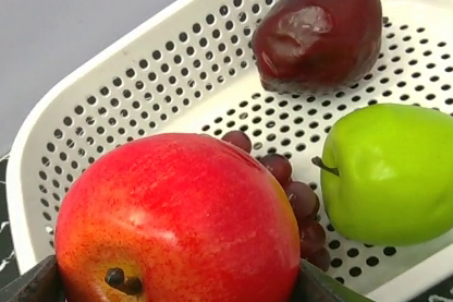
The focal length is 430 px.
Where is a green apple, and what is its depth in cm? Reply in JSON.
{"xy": [398, 173], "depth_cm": 20.6}
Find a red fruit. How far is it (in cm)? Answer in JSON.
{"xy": [191, 218], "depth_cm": 10.8}
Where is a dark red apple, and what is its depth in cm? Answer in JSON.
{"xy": [318, 31], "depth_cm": 26.7}
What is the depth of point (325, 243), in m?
0.246
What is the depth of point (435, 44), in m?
0.308
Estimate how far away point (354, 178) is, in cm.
21.6
